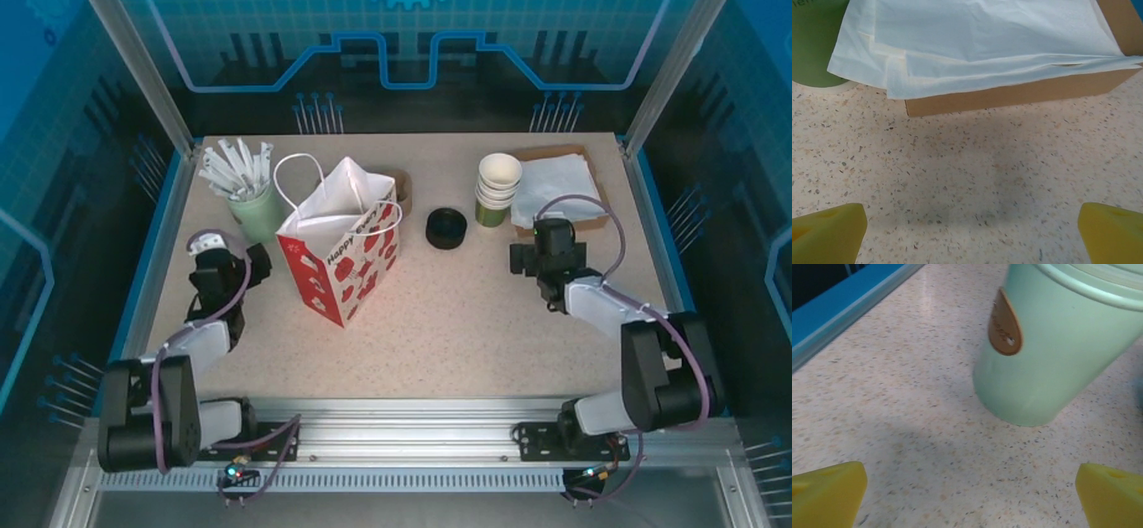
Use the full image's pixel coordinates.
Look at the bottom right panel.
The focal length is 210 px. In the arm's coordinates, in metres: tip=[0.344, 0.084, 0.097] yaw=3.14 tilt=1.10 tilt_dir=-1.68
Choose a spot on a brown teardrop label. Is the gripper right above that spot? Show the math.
Brown teardrop label: pixel (1005, 321)
Spot straight below the gripper: (948, 504)
Error right in the image: about 0.023 m
Error up in the image: about 0.101 m
Image right, in the arm's axes = (cos(yaw), sin(yaw)) = (cos(3.14), sin(3.14)) = (-1.000, 0.002)
Image up, in the arm's axes = (-sin(yaw), cos(yaw)) = (-0.002, -1.000)
Move = error right * image right + error up * image up = 0.023 * (-1.000, 0.002) + 0.101 * (-0.002, -1.000) = (-0.023, -0.101) m
New position = tip + move = (0.344, 0.084) + (-0.023, -0.101) = (0.321, -0.017) m
Distance to move = sqrt((-0.023)^2 + (-0.101)^2) = 0.104 m
Lined up (within 0.02 m)? 0.104 >= 0.02, so no
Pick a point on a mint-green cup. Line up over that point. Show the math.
Mint-green cup: pixel (1055, 358)
Spot straight below the gripper: (948, 504)
Error right in the image: about 0.055 m
Error up in the image: about 0.075 m
Image right, in the arm's axes = (cos(yaw), sin(yaw)) = (cos(3.14), sin(3.14)) = (-1.000, 0.002)
Image up, in the arm's axes = (-sin(yaw), cos(yaw)) = (-0.002, -1.000)
Move = error right * image right + error up * image up = 0.055 * (-1.000, 0.002) + 0.075 * (-0.002, -1.000) = (-0.055, -0.075) m
New position = tip + move = (0.344, 0.084) + (-0.055, -0.075) = (0.289, 0.009) m
Distance to move = sqrt((-0.055)^2 + (-0.075)^2) = 0.093 m
Lined up before moving (within 0.02 m)? 0.093 >= 0.02, so no
